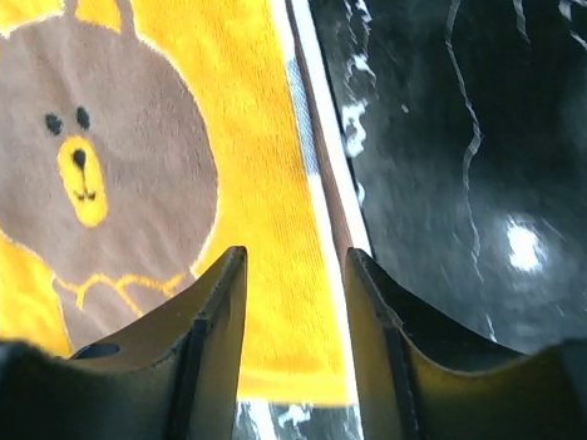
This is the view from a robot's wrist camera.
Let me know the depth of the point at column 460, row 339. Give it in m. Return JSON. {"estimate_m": 0.082}
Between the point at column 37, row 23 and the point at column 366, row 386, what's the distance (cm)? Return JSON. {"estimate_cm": 21.6}
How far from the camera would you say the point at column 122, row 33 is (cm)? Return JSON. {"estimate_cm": 20.8}
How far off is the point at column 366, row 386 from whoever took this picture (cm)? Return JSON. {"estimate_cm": 10.8}
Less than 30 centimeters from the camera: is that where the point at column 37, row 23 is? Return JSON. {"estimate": true}
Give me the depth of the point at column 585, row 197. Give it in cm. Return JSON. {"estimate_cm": 17.2}
